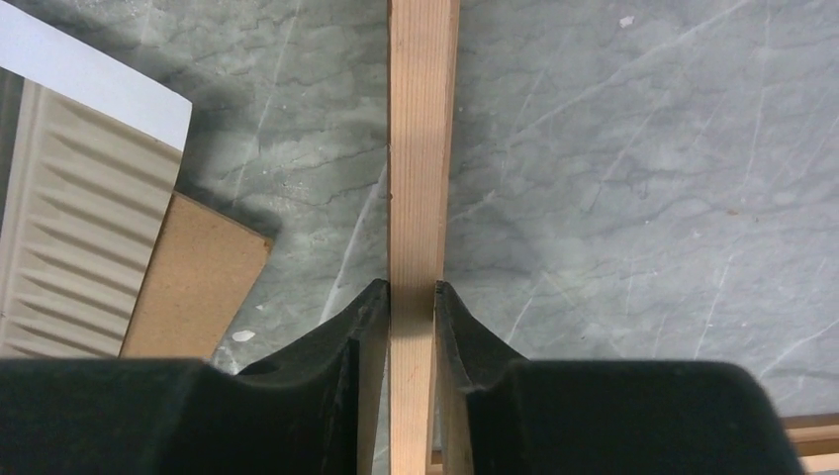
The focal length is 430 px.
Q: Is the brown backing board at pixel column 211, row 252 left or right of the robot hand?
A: Left
